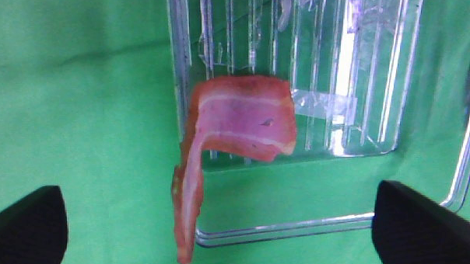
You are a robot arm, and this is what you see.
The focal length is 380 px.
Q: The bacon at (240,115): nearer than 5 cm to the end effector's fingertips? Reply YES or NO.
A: NO
